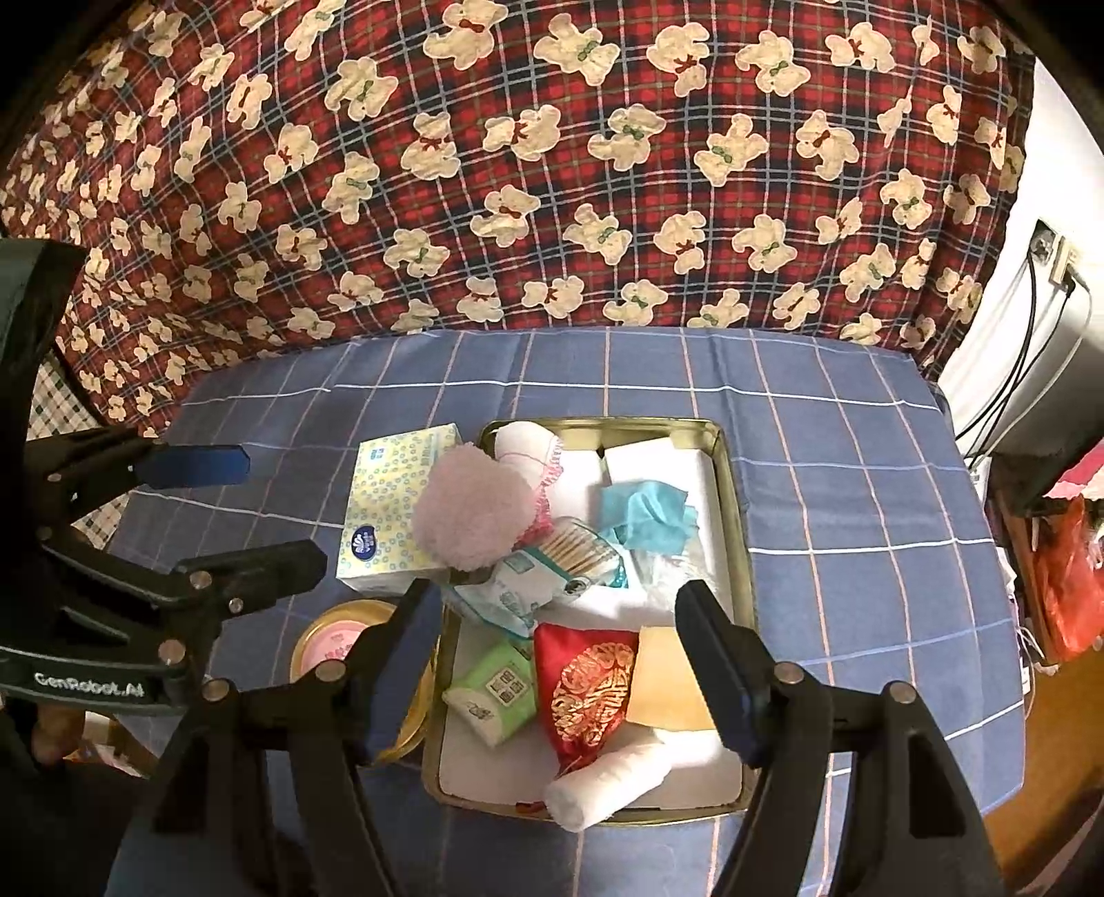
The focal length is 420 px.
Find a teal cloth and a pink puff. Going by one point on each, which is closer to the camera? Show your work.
Teal cloth: pixel (646, 515), depth ≈ 28.3 cm
Pink puff: pixel (473, 509), depth ≈ 25.3 cm
Comparison: 25.3 < 28.3
Answer: pink puff
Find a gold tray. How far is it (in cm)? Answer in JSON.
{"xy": [584, 434], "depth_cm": 35.5}
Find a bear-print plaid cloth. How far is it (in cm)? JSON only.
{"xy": [270, 176], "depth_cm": 28.7}
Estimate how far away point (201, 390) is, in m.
0.537
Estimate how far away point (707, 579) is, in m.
0.288
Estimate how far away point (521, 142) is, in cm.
30.2
